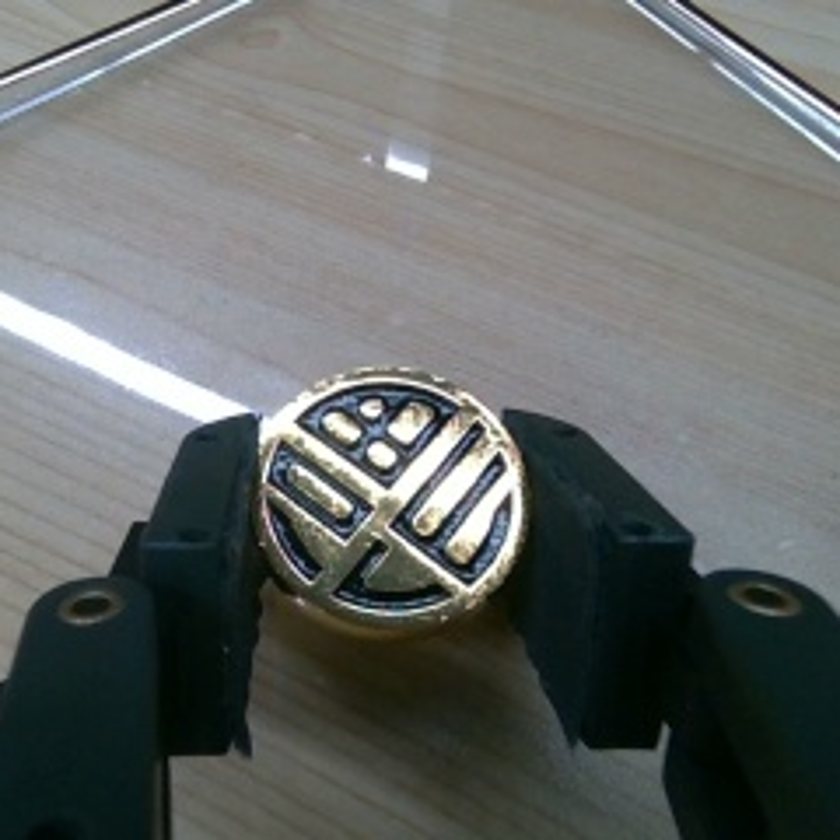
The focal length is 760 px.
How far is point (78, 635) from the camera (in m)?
0.063
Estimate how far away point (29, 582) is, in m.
0.116
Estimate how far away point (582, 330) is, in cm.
13.1
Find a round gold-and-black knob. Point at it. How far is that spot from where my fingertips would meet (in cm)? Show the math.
Where the fingertips would meet: pixel (374, 464), depth ≈ 11.2 cm
Round gold-and-black knob: pixel (386, 502), depth ≈ 8.7 cm
Ahead = object depth - fingertip depth = 8.7 - 11.2 = -2.5 cm
Right of the fingertips ≈ -0.1 cm
Down from the fingertips ≈ 0.3 cm
Distance = sqrt(ahead^2 + right^2 + down^2) = sqrt((-2.5)^2 + (-0.1)^2 + 0.3^2) = 2.5 cm
